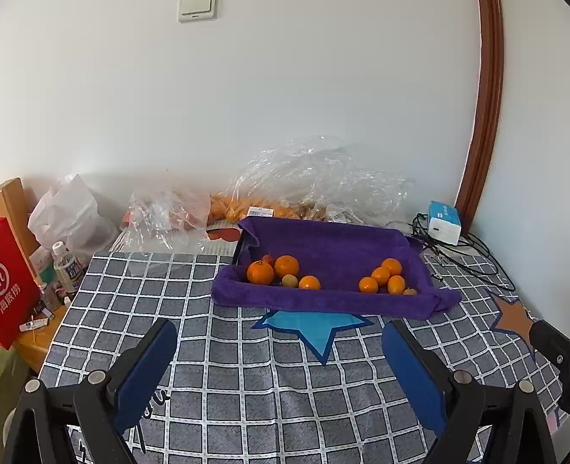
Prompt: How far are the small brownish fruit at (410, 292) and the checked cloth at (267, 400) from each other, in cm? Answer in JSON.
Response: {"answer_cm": 28.5}

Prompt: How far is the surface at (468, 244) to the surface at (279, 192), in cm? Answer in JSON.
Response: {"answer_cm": 54.0}

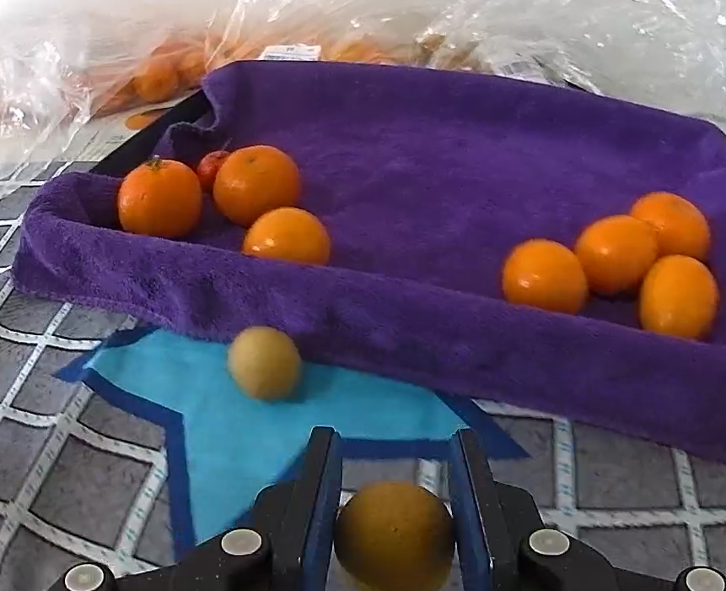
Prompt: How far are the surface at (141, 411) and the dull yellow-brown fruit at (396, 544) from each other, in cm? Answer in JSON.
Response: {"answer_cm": 11.7}

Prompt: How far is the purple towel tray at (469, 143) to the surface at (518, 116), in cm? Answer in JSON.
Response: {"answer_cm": 3.7}

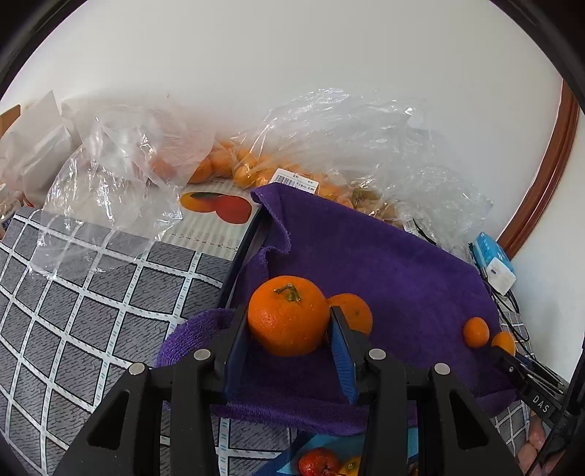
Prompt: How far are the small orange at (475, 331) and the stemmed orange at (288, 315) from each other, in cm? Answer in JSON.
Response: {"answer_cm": 23.9}

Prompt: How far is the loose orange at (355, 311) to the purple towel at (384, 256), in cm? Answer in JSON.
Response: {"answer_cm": 13.2}

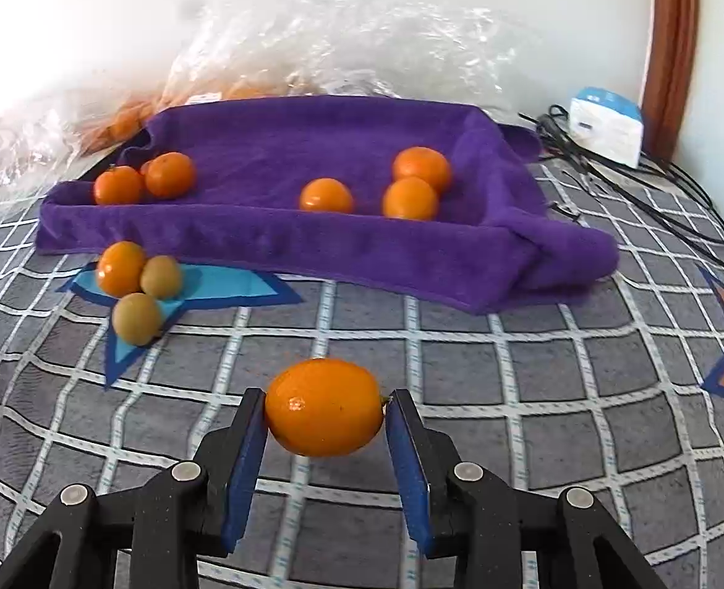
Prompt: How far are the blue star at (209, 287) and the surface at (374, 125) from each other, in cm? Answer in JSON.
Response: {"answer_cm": 22.5}

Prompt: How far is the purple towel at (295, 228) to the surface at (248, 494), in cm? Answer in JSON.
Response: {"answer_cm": 13.9}

